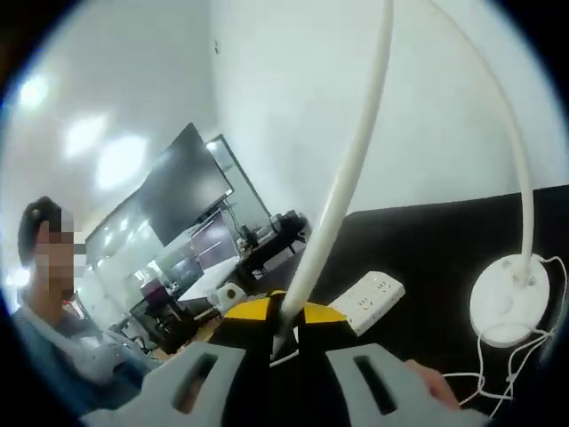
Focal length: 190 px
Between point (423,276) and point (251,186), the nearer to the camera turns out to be point (423,276).
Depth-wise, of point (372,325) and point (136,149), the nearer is point (372,325).
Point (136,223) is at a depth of two hundred thirty-nine centimetres.
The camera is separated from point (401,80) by thirty-three centimetres.
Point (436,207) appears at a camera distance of forty-two centimetres.
